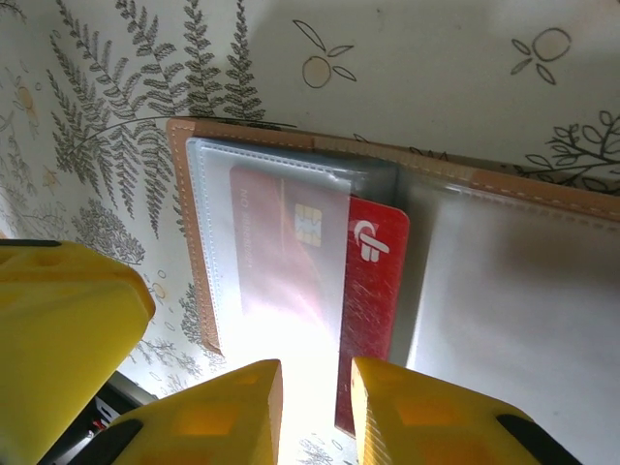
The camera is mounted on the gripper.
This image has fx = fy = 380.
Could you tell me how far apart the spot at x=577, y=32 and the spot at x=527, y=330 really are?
5.9 centimetres.

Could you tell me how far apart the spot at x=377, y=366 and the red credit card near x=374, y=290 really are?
2.0 centimetres.

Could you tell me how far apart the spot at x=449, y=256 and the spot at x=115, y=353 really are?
8.4 centimetres.

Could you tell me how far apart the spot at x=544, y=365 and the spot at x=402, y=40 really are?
7.8 centimetres.

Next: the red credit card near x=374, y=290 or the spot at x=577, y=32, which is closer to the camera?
The spot at x=577, y=32.

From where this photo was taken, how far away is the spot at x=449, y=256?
8.8 centimetres.

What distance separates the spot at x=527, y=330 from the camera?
8.2 centimetres.

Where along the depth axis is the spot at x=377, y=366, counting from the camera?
8.3 centimetres.

